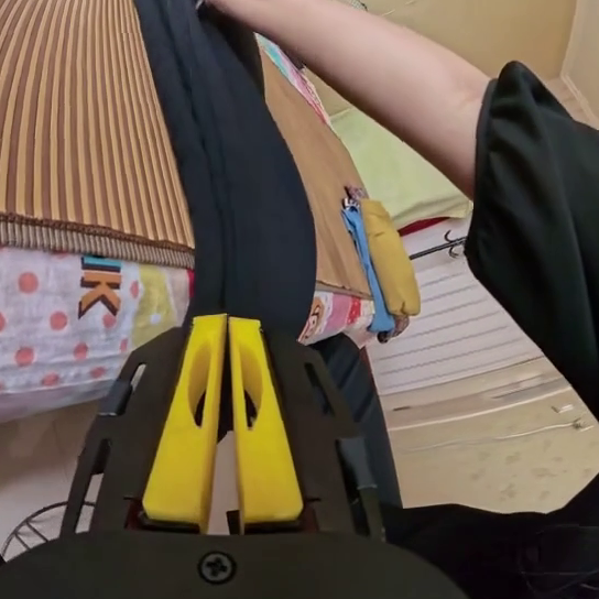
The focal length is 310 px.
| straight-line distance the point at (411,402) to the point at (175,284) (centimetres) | 272.4 |
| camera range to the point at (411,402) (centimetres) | 256.0 |
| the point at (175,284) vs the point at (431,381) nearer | point at (175,284) |
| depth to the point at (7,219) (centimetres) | 10.4 |
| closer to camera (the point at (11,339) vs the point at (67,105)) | point at (11,339) |
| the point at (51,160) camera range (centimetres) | 13.6 |
